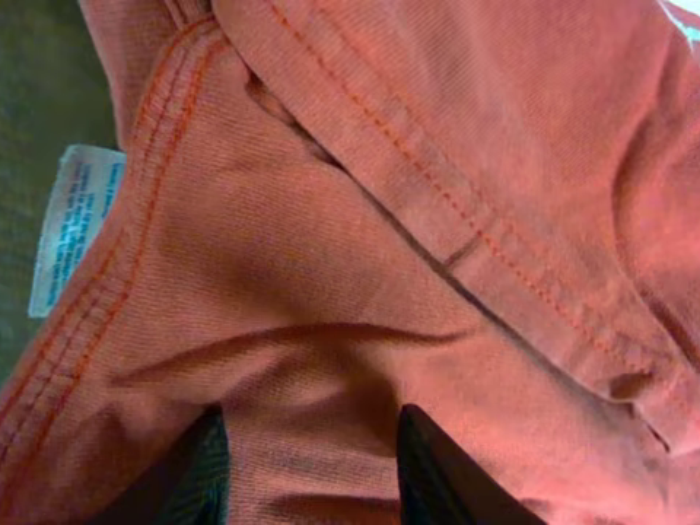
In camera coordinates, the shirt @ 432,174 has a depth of 3.9 in.
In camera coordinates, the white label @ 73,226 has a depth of 3.4 in.
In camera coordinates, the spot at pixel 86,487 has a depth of 3.3 in.
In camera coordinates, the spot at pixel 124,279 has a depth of 3.2 in.
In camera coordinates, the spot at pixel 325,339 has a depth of 3.8 in.
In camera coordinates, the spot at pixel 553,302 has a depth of 4.5 in.
